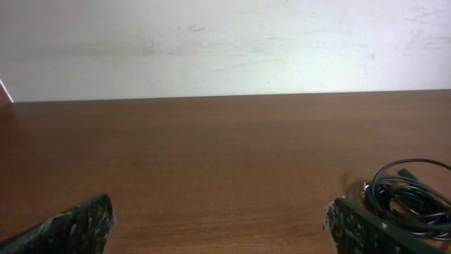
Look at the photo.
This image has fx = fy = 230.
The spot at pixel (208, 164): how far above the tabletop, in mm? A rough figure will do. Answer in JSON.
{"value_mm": 0}
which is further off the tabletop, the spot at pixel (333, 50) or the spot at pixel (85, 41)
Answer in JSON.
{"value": "spot at pixel (85, 41)"}
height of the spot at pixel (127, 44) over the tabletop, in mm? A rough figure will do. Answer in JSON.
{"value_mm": 139}
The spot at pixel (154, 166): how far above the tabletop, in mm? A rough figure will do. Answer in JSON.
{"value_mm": 0}
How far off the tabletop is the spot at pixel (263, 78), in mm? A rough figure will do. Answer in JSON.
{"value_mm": 45}
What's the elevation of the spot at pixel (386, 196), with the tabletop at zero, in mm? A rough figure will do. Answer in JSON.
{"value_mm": 15}
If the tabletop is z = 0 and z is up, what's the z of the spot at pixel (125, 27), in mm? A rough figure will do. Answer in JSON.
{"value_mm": 179}
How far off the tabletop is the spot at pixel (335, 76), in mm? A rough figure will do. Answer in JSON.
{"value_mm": 46}
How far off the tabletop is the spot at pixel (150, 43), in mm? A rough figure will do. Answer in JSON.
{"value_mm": 142}
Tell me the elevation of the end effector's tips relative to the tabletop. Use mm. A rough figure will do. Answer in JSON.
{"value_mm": 171}
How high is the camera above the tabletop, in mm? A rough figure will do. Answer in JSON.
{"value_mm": 249}
